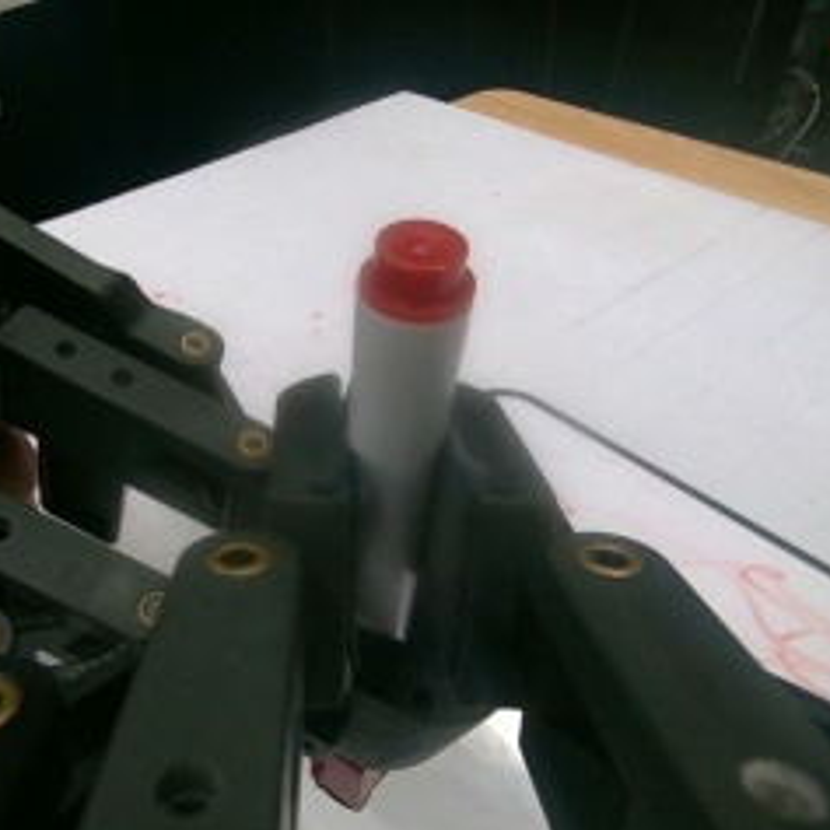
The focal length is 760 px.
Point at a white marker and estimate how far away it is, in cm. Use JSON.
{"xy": [415, 306], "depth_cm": 7.3}
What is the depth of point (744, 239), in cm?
36.6
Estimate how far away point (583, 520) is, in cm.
24.0
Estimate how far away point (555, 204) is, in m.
0.409
